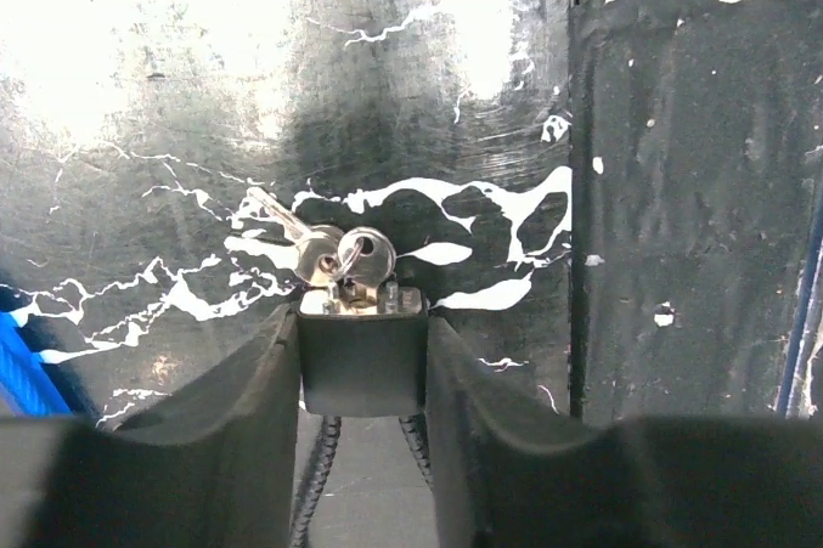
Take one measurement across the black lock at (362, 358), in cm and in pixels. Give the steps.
Real size ≈ 2.8 cm
Opposite edges: (362, 308), (362, 416)
Apparent size = 416 - 308 = 108 px
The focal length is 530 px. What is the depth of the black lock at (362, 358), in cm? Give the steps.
Distance from the camera = focal length * real size / apparent size = 530 * 2.8 / 108 = 13.7 cm
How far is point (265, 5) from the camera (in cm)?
12.1
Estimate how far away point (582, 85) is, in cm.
12.9
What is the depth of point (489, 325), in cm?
15.2
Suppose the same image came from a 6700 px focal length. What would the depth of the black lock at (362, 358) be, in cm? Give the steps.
Distance from the camera = focal length * real size / apparent size = 6700 * 2.8 / 108 = 173.7 cm
